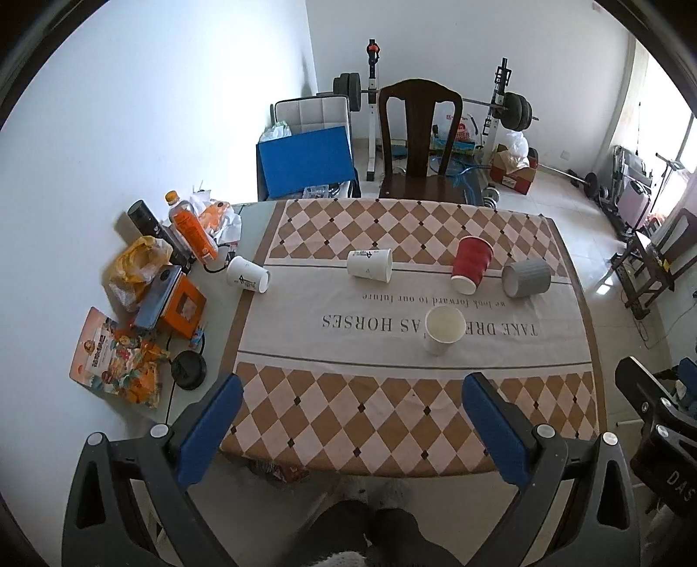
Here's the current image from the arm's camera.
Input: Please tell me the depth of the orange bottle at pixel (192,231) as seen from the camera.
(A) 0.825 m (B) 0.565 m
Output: (B)
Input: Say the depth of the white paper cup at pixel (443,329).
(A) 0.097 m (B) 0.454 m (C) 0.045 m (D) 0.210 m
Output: (B)
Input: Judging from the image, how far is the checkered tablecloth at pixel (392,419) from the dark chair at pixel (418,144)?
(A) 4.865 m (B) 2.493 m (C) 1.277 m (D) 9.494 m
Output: (C)
